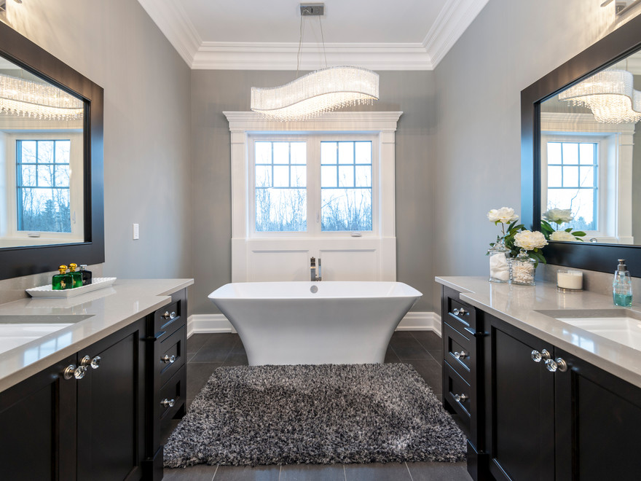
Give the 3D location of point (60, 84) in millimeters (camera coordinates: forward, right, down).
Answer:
(1566, -1211, -723)

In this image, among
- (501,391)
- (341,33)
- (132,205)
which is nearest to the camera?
(501,391)

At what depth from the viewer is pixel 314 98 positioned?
2527 millimetres

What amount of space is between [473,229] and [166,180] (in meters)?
2.53

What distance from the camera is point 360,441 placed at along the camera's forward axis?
1.68m

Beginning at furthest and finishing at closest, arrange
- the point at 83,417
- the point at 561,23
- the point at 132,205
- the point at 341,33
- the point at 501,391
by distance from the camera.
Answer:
the point at 341,33 → the point at 132,205 → the point at 561,23 → the point at 501,391 → the point at 83,417

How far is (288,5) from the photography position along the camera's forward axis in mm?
2716

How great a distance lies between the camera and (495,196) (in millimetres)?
2359

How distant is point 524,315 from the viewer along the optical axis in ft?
3.70

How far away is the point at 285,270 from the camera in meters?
3.45

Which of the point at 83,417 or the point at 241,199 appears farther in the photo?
the point at 241,199

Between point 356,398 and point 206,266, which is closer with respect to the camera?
point 356,398

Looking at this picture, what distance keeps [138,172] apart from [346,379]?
200 cm

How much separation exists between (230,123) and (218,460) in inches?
113

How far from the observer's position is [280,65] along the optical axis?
11.0 ft

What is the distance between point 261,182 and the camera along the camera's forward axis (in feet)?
11.7

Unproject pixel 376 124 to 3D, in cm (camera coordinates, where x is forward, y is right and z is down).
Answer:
(341, 56, -117)

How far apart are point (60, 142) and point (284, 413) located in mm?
1778

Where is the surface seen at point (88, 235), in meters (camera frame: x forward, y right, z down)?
(1.75, -1.21, -0.02)

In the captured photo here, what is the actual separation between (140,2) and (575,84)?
274 centimetres

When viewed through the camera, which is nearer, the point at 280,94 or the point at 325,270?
the point at 280,94

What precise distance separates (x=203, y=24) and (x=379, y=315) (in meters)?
2.90

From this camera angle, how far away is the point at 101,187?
184 centimetres
